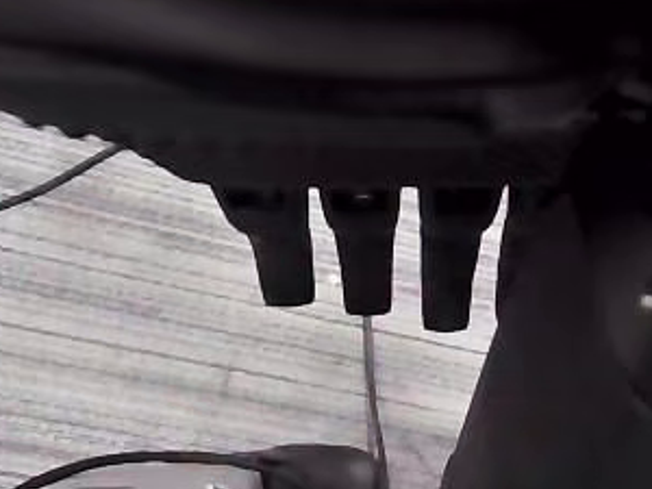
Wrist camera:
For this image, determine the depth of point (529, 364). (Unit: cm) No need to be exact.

8 cm.

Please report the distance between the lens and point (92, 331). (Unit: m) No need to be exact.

0.62 m.

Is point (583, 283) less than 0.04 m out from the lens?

Nope.

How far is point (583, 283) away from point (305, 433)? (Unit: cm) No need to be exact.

56 cm.

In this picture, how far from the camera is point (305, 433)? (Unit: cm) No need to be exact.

59 cm.

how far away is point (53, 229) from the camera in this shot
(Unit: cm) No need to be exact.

65 cm.

